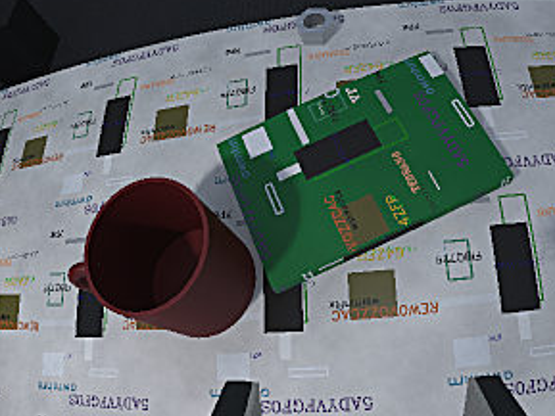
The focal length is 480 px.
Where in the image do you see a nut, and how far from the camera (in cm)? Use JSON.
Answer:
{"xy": [312, 22], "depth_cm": 43.1}

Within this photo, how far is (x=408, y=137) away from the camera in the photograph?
354 mm

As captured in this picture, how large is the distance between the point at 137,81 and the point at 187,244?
0.640 ft

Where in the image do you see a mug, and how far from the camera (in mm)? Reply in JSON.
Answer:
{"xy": [162, 257], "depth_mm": 379}

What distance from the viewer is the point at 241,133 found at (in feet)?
1.29

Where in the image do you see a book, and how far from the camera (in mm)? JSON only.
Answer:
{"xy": [358, 169], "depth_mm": 354}

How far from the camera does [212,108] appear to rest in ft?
1.40

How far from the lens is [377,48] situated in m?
0.41

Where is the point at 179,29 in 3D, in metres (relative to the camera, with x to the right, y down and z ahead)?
(-0.330, -0.585, 1.492)

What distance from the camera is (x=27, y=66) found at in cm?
156.6

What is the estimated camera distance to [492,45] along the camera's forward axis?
38.3 centimetres

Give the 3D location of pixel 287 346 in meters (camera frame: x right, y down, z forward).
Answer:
(0.006, 0.098, 0.331)

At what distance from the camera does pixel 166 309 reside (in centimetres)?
26.5

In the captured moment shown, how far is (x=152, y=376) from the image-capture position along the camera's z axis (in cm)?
34.8
